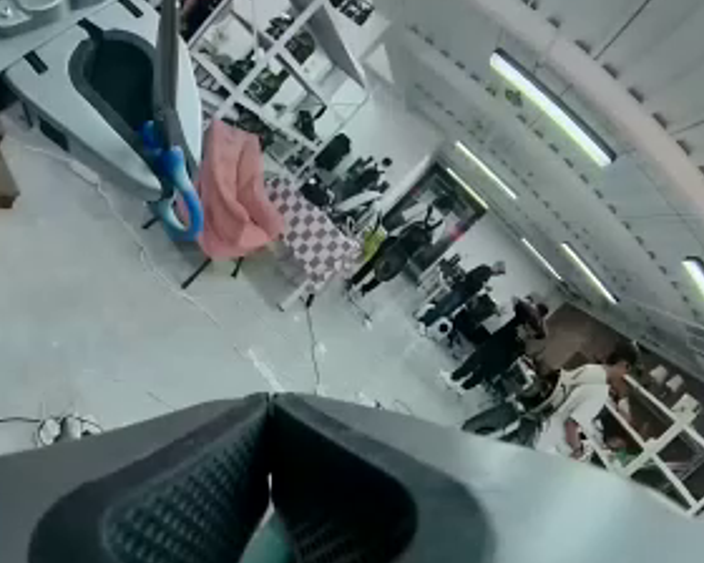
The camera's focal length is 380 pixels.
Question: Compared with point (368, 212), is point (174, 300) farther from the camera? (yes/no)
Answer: No.

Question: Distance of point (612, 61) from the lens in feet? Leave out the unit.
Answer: 12.0

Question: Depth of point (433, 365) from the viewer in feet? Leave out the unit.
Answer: 28.5

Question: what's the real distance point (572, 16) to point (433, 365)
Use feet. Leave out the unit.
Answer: 23.1

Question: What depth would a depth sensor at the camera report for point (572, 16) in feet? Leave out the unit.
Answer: 11.4

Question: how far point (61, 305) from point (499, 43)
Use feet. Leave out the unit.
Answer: 21.0

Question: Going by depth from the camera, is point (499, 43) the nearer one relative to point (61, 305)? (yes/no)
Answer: No.

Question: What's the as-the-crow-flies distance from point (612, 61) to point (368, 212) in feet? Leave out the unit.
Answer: 11.4

